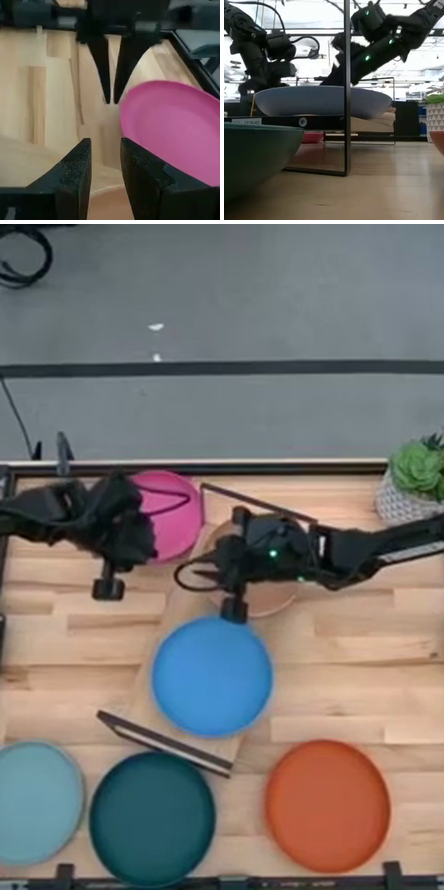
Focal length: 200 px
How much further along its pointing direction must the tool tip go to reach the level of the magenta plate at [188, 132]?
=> 17.3 cm
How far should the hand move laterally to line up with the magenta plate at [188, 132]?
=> Right by 14.0 cm
